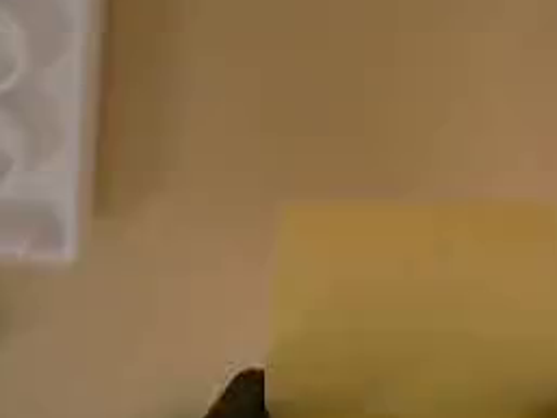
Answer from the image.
From this vantage point, how far off is the surface at x=467, y=96? Use a full sentence.
=> The camera depth at the surface at x=467, y=96 is 141 millimeters.
What distance separates the surface at x=256, y=291 from the camera? Use a full sentence.
=> Seen from the camera, the surface at x=256, y=291 lies at a depth of 155 millimeters.
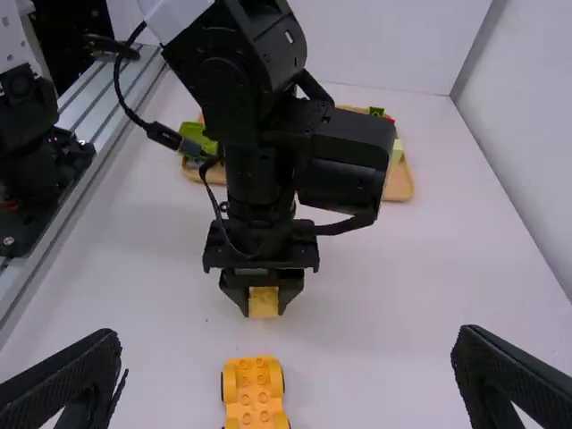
From this vantage point, how far off is the surface at x=239, y=160? Use a full sentence.
=> The camera depth at the surface at x=239, y=160 is 248 millimeters.
What distance separates the surface at x=218, y=72 from the camera? Use a full sentence.
=> Seen from the camera, the surface at x=218, y=72 lies at a depth of 194 millimeters.
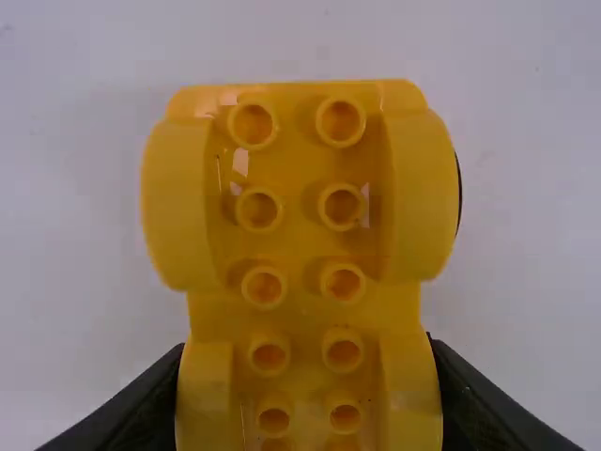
From this vantage point, how far off is the surface at x=526, y=228? Use a full sentence.
=> The camera depth at the surface at x=526, y=228 is 116 millimeters.
What distance separates the surface at x=567, y=253 from the camera? Use a full sentence.
=> Seen from the camera, the surface at x=567, y=253 lies at a depth of 117 millimeters.
